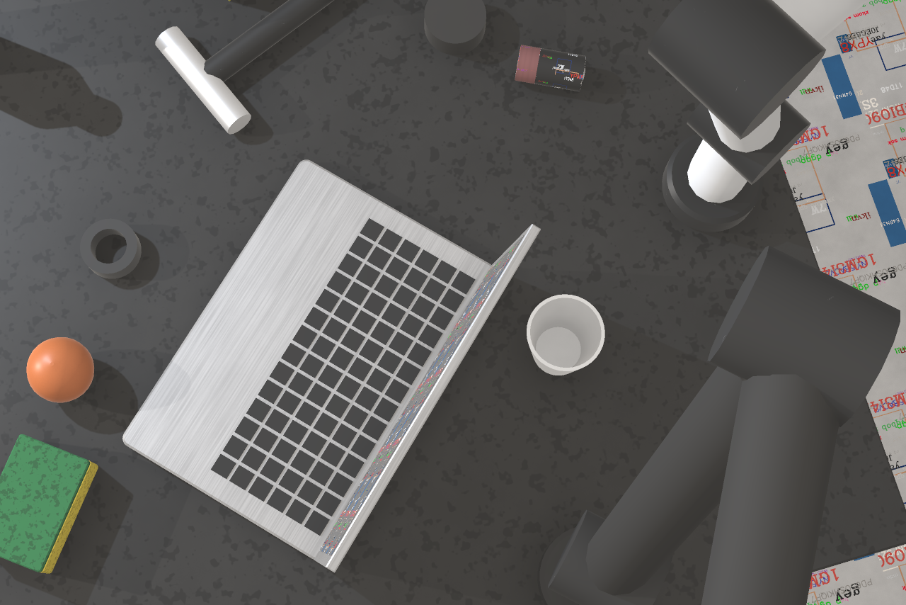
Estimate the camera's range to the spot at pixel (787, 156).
2.25 meters
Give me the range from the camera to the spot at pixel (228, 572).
1.23 meters
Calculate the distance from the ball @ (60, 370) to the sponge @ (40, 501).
0.11 meters
